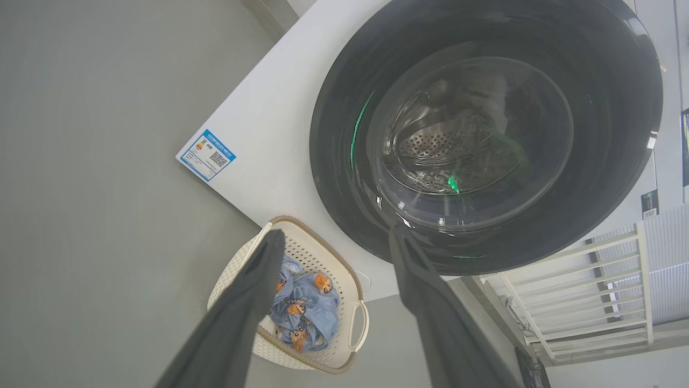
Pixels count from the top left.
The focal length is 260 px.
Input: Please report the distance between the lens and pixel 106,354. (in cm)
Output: Roughly 32.9 cm.
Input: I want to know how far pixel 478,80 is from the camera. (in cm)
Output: Roughly 36.0 cm.
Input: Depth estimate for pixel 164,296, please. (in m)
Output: Roughly 0.411 m.
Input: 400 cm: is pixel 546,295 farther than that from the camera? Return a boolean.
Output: False
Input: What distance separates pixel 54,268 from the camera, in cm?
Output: Roughly 32.2 cm.
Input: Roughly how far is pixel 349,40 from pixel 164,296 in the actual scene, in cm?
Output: Roughly 46.3 cm.
